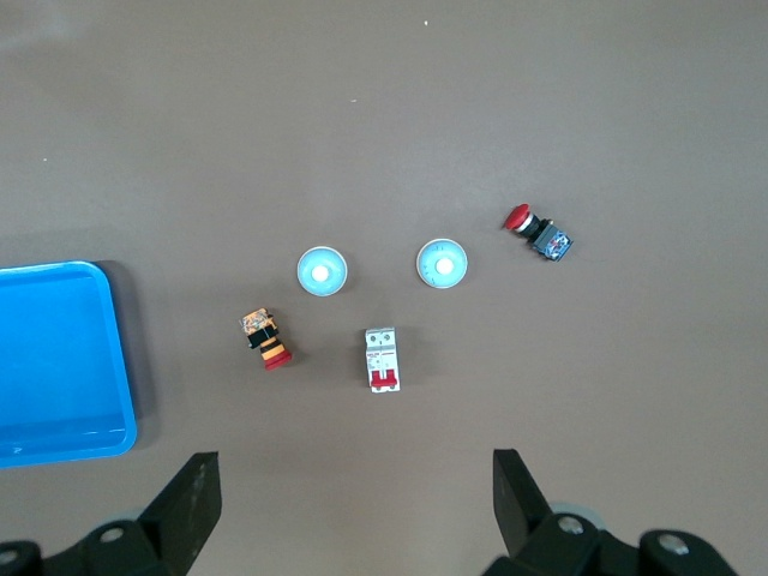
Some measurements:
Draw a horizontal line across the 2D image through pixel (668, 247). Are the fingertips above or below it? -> below
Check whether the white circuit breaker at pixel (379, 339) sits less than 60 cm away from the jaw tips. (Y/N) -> Y
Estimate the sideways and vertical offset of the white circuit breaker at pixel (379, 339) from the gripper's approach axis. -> right: 0.6 cm and down: 4.9 cm
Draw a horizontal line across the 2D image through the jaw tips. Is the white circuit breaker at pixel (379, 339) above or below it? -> above
